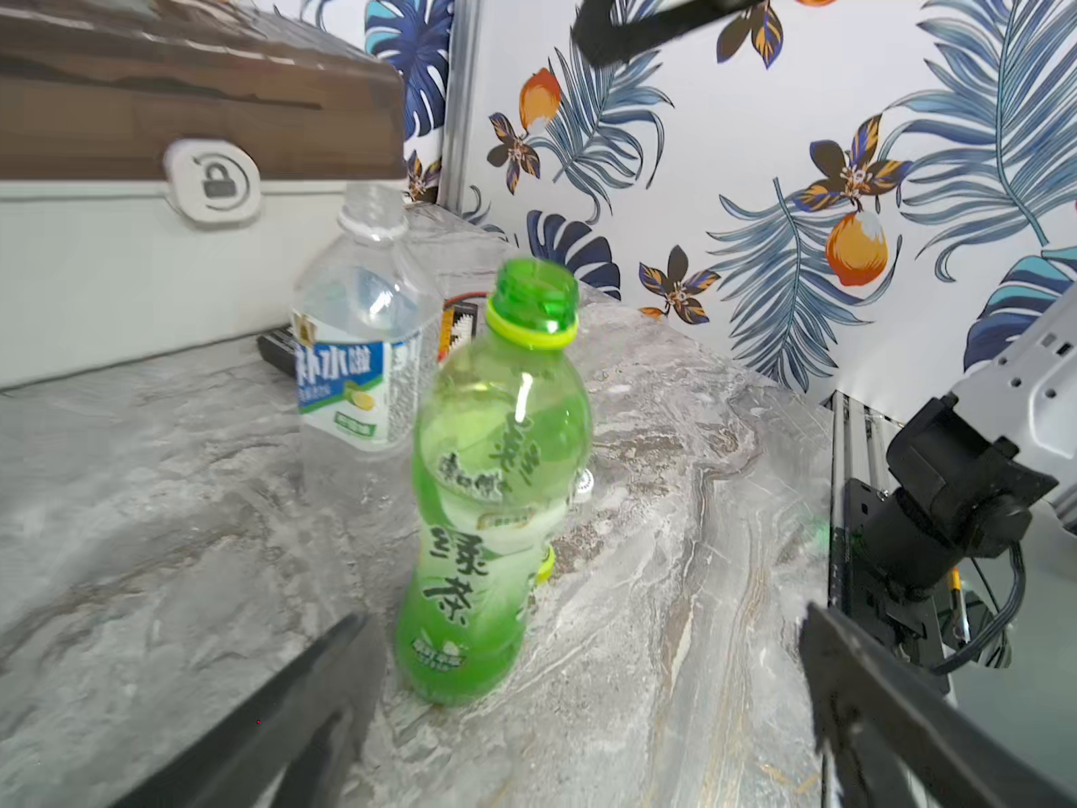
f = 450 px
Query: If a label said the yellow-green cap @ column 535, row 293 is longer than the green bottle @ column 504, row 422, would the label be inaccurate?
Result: Yes.
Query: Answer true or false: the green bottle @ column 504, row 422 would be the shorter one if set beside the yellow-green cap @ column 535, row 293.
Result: False.
